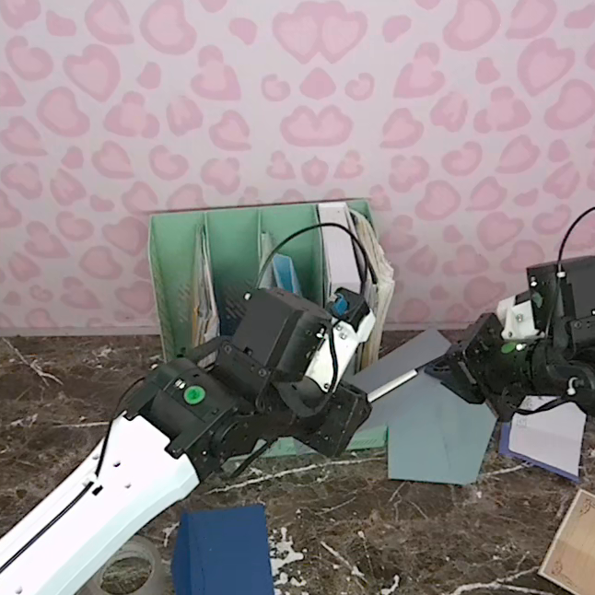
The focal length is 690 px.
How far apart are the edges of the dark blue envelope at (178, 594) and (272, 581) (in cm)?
12.7
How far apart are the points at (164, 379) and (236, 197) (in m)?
0.639
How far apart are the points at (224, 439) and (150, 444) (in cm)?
5.2
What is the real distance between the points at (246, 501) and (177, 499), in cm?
51.7
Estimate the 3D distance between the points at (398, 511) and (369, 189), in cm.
49.3
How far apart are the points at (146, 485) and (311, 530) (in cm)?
55.1
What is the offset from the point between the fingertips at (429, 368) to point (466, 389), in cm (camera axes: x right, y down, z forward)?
2.1, 2.3, -7.8
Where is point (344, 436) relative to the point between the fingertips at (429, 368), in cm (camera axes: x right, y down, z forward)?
-11.5, 6.6, -16.6
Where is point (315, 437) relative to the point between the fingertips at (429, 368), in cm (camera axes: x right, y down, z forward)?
-14.0, 6.8, -14.9
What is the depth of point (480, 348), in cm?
69.5
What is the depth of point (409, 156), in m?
1.028
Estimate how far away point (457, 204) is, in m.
1.092
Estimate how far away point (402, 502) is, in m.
1.013
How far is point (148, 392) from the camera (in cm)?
50.8
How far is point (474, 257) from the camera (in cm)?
116.1
